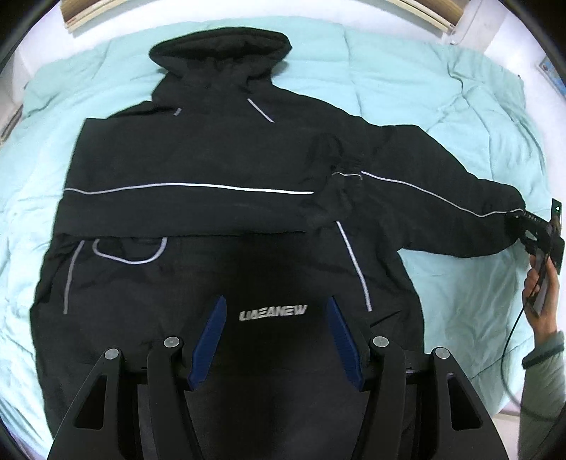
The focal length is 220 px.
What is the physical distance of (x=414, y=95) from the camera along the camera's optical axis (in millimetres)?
371

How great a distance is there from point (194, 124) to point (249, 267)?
0.220m

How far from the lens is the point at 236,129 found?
26.6 cm

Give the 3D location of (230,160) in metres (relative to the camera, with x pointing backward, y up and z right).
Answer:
(-0.250, 0.097, -0.061)

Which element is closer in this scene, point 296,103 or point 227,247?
point 227,247

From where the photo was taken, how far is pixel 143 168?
0.236 m

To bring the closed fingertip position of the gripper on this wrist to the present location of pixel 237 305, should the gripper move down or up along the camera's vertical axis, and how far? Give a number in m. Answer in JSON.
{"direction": "down", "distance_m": 0.032}

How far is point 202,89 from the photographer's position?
11.21 inches

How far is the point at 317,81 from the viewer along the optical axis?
35.7 centimetres

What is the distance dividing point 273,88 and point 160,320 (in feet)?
1.214

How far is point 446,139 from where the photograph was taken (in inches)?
13.26

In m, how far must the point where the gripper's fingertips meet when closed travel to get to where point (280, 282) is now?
0.092

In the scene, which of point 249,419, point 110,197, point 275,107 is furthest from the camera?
point 275,107

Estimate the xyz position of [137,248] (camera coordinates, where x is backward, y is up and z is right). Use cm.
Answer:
(-20.8, -1.1, -16.2)

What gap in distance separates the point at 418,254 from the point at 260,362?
24.9 centimetres

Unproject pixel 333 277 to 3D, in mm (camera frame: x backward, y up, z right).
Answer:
(-230, -42, 58)

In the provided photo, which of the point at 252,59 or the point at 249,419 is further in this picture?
the point at 252,59

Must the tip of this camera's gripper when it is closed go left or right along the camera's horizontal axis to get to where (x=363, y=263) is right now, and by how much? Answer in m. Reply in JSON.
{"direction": "right", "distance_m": 0.097}

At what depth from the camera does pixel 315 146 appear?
0.266 meters

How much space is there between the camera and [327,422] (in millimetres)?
166

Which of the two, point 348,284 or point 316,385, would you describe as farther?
point 348,284

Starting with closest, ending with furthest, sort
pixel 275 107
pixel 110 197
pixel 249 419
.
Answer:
pixel 249 419 < pixel 110 197 < pixel 275 107

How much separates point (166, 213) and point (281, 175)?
142mm

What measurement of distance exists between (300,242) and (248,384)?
160 mm

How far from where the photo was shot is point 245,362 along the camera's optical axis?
187 millimetres

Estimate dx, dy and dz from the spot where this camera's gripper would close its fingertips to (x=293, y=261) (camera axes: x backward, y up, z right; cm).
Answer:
(-10.0, 1.1, 1.4)

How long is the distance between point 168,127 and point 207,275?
0.227m
